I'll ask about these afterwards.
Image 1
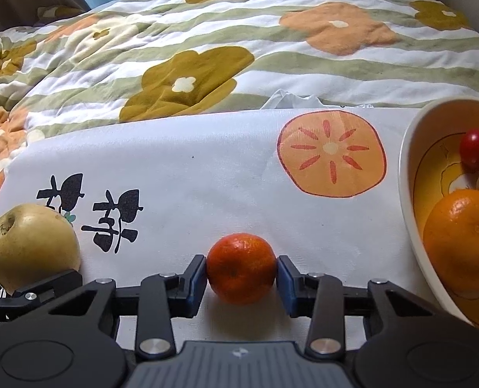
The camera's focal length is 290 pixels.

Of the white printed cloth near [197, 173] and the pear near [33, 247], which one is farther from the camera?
white printed cloth

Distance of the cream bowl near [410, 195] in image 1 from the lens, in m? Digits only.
0.149

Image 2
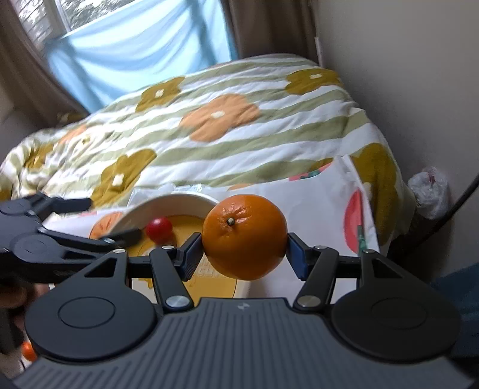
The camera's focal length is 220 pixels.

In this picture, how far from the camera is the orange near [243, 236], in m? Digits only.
0.116

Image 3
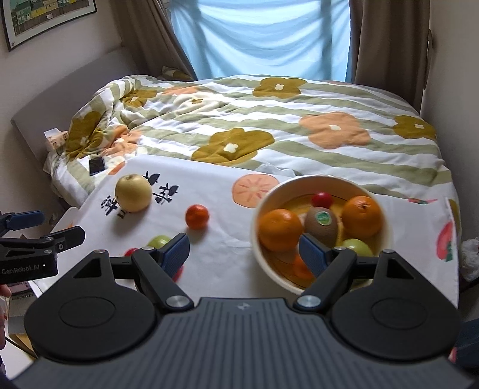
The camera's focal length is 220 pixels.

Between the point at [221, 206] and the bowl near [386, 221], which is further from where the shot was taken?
point at [221, 206]

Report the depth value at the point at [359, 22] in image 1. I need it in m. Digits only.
0.605

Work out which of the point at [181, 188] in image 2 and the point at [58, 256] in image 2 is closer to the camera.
point at [58, 256] in image 2

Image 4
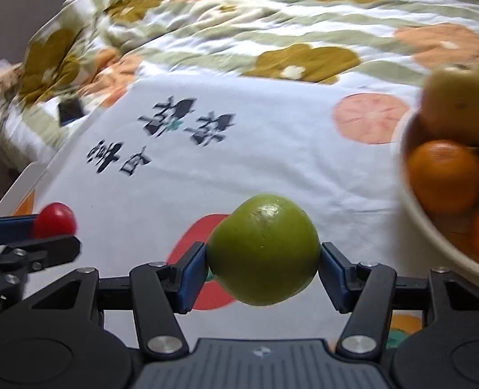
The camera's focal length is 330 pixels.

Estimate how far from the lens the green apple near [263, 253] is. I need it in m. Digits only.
0.120

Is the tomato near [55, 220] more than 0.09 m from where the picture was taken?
yes

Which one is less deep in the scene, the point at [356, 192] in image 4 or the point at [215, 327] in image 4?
point at [215, 327] in image 4

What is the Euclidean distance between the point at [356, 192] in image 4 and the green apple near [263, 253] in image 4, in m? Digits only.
0.166

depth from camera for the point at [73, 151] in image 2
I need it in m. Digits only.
0.890

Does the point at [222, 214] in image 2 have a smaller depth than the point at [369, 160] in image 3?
yes

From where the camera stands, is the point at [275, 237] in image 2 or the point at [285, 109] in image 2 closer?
point at [275, 237] in image 2

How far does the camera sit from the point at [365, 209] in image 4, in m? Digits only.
0.248

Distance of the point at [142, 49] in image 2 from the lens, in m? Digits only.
1.172

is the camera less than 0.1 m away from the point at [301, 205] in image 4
no

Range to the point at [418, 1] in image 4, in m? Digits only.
0.793

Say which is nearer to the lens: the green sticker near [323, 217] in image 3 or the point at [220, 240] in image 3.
green sticker near [323, 217] in image 3

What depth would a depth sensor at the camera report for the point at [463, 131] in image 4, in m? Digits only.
0.199

